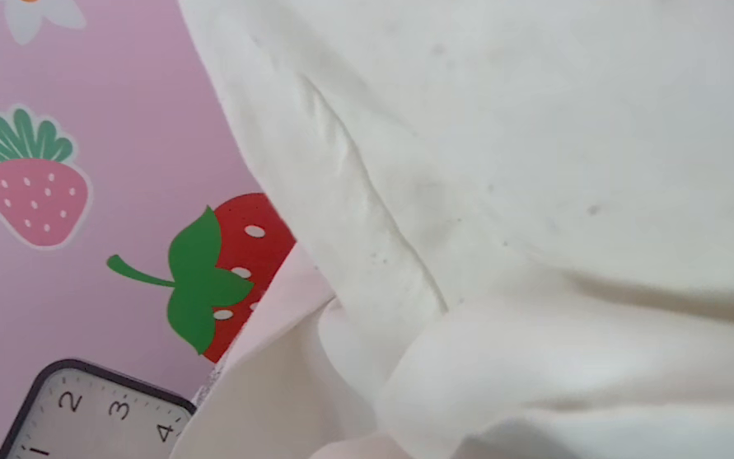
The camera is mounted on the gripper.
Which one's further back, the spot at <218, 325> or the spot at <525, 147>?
the spot at <218, 325>
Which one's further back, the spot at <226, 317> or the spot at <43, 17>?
the spot at <226, 317>
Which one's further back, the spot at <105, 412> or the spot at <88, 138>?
the spot at <88, 138>
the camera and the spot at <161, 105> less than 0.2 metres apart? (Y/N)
N
